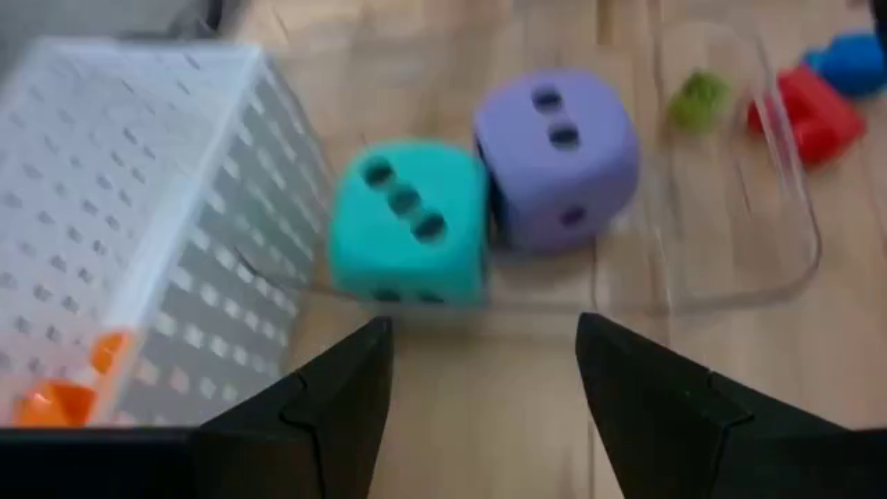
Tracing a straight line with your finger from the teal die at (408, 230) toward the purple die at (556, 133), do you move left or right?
right
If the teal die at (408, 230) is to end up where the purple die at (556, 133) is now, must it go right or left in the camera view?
right
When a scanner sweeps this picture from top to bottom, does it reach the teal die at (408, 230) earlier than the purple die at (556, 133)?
no
